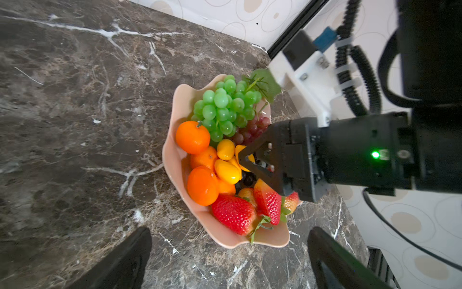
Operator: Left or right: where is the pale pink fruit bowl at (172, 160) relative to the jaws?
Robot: Pretty sure it's left.
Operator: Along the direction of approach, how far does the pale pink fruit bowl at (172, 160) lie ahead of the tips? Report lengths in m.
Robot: 0.091 meters along the approach axis.
